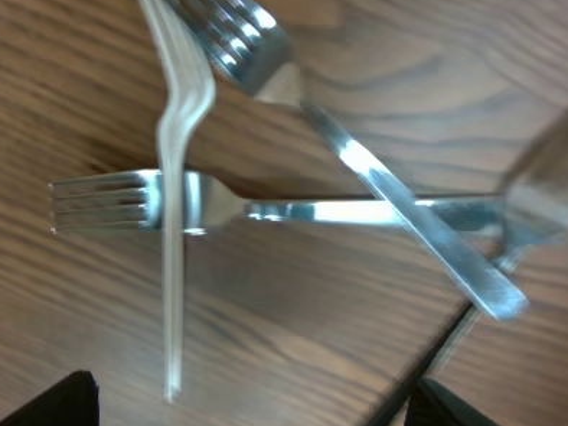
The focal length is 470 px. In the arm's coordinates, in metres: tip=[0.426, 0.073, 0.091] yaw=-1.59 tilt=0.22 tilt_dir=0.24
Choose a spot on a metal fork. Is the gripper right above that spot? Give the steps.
Metal fork: at (242, 38)
Going straight down, the gripper lands at: (267, 251)
Error right in the picture ≈ -0.011 m
Error up in the picture ≈ 0.082 m
Picture right, in the arm's axes = (cos(yaw), sin(yaw)) = (cos(-1.59), sin(-1.59)) = (-0.019, -1.000)
Picture up, in the arm's axes = (-sin(yaw), cos(yaw)) = (1.000, -0.019)
Move = error right × picture right + error up × picture up = -0.011 × (-0.019, -1.000) + 0.082 × (1.000, -0.019) = (0.082, 0.009) m
Target = tip + move = (0.426, 0.073) + (0.082, 0.009) = (0.508, 0.082) m
Distance to move = √(0.082² + 0.009²) = 0.082 m
Lined up (within 0.02 m)? 0.082 ≥ 0.02, so no
